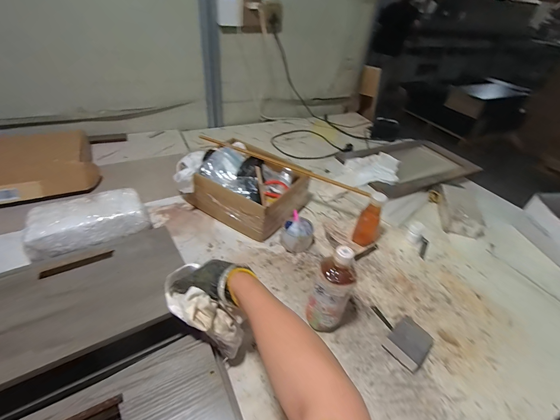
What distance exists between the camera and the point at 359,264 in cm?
74.8

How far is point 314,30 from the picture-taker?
4.172 ft

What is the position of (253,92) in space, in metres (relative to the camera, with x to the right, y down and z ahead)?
(-0.128, -0.572, 1.361)

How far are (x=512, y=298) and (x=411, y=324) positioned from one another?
12.87 inches

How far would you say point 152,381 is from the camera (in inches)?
14.90

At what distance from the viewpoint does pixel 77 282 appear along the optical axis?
1.761 feet

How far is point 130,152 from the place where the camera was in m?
1.15

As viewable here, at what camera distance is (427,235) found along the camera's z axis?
34.06 inches

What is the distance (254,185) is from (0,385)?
581mm

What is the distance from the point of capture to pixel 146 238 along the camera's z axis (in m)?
0.68

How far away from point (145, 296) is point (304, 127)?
122.7cm

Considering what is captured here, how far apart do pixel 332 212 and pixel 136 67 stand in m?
0.91

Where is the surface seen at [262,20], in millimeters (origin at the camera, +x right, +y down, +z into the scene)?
(-65, -713, 1048)

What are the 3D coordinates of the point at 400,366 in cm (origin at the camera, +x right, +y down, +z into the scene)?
(22.9, 29.9, 53.2)

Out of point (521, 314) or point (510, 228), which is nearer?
point (521, 314)

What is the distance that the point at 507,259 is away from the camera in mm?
823

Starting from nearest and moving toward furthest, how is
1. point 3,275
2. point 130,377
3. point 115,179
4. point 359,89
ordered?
point 130,377 → point 3,275 → point 115,179 → point 359,89

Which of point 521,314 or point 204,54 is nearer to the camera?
point 521,314

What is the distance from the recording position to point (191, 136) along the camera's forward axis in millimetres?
1299

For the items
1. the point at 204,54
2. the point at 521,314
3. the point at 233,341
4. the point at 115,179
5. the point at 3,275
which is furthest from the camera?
the point at 204,54

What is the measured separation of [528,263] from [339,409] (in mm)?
892

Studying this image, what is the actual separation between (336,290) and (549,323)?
1.844 feet

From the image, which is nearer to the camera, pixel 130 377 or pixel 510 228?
pixel 130 377
